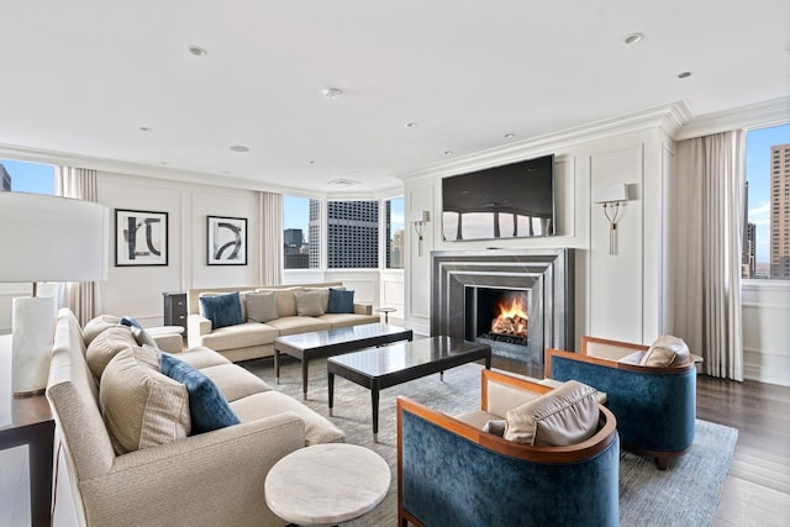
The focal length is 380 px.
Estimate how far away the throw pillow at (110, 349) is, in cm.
190.1
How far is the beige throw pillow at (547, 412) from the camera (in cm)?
133.3
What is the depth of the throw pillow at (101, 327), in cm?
253.3
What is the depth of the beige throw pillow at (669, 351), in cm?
227.5
